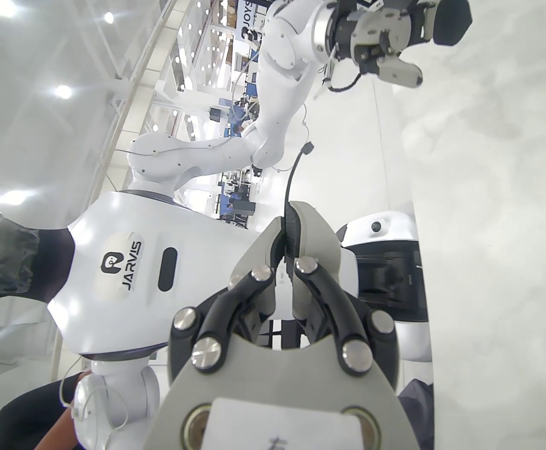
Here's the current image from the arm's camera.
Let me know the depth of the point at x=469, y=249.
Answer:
27.1 centimeters.
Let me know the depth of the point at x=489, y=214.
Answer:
25.3 centimeters.
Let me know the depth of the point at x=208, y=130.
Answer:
551.9 centimeters.
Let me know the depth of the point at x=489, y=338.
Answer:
23.1 centimeters.
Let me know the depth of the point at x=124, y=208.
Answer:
33.9 centimeters.
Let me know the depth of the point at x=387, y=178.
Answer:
145.9 centimeters.
